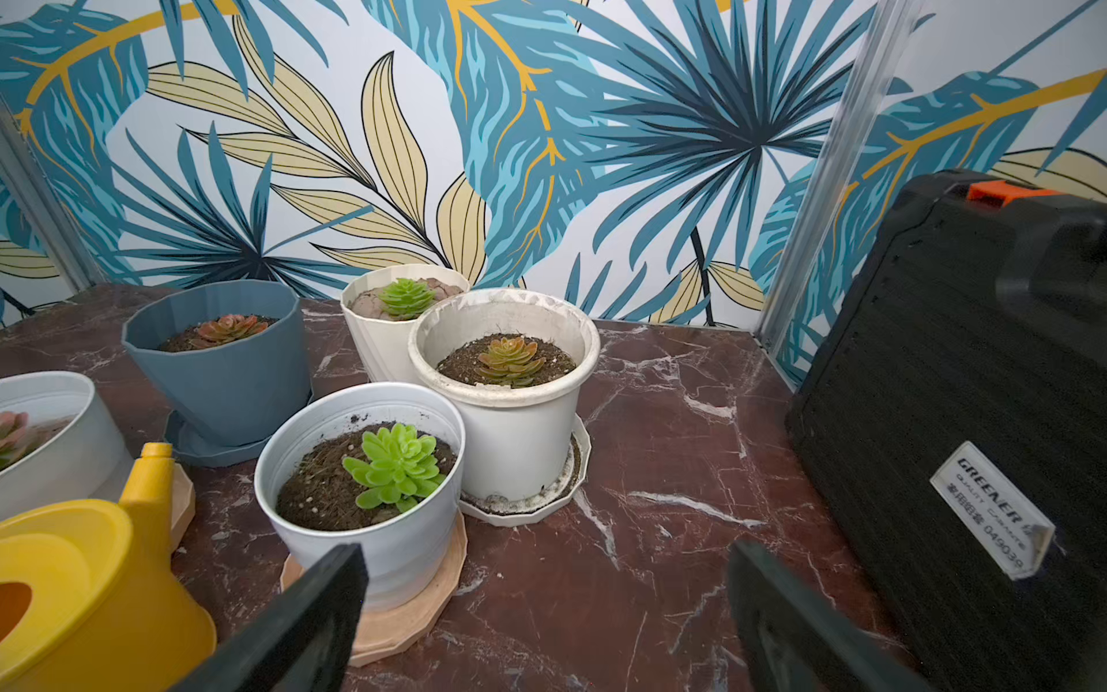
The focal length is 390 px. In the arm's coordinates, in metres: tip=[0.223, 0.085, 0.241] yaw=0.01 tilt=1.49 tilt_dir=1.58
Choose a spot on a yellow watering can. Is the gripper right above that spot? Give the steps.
Yellow watering can: pixel (101, 623)
Spot straight below the gripper: below the image
Gap right in the image ≈ -0.200 m
Gap up in the image ≈ 0.032 m
Image right, in the arm's axes = (cos(yaw), sin(yaw)) = (cos(0.01), sin(0.01)) = (1.000, 0.010)
Image up, in the arm's axes = (-sin(yaw), cos(yaw)) = (-0.010, 1.000)
Move = gap right × image right + gap up × image up = -0.200 × (1.000, 0.010) + 0.032 × (-0.010, 1.000) = (-0.200, 0.030) m
Target = tip + move = (0.223, 0.085) + (-0.200, 0.030) = (0.023, 0.115) m
Length of the move = √((-0.200)² + 0.030²) = 0.202 m
Lined up (within 0.02 m)? 0.202 ≥ 0.02, so no
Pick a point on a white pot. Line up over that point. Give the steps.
White pot: pixel (405, 544)
Spot straight below the gripper: below the image
Gap right in the image ≈ -0.081 m
Gap up in the image ≈ 0.086 m
Image right, in the arm's axes = (cos(yaw), sin(yaw)) = (cos(0.01), sin(0.01)) = (1.000, 0.010)
Image up, in the arm's axes = (-sin(yaw), cos(yaw)) = (-0.010, 1.000)
Move = gap right × image right + gap up × image up = -0.081 × (1.000, 0.010) + 0.086 × (-0.010, 1.000) = (-0.082, 0.085) m
Target = tip + move = (0.223, 0.085) + (-0.082, 0.085) = (0.141, 0.170) m
Length of the move = √((-0.082)² + 0.085²) = 0.118 m
Lined up before moving (within 0.02 m)? 0.118 ≥ 0.02, so no
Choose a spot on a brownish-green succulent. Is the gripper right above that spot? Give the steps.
Brownish-green succulent: pixel (232, 327)
Spot straight below the gripper: below the image
Gap right in the image ≈ -0.306 m
Gap up in the image ≈ 0.273 m
Image right, in the arm's axes = (cos(yaw), sin(yaw)) = (cos(0.01), sin(0.01)) = (1.000, 0.010)
Image up, in the arm's axes = (-sin(yaw), cos(yaw)) = (-0.010, 1.000)
Move = gap right × image right + gap up × image up = -0.306 × (1.000, 0.010) + 0.273 × (-0.010, 1.000) = (-0.309, 0.270) m
Target = tip + move = (0.223, 0.085) + (-0.309, 0.270) = (-0.086, 0.355) m
Length of the move = √((-0.309)² + 0.270²) = 0.410 m
Lined up (within 0.02 m)? 0.410 ≥ 0.02, so no
